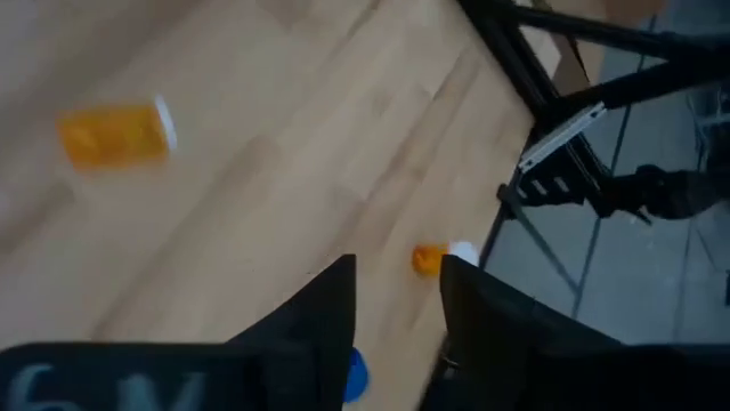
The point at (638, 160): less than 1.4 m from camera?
nope
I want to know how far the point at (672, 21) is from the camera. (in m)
roughly 3.599 m
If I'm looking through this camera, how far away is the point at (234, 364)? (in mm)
roughly 34 mm
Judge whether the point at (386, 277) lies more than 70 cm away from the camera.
nope
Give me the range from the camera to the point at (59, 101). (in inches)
roughly 10.6 in
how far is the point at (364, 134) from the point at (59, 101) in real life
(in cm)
roughly 27.6 cm
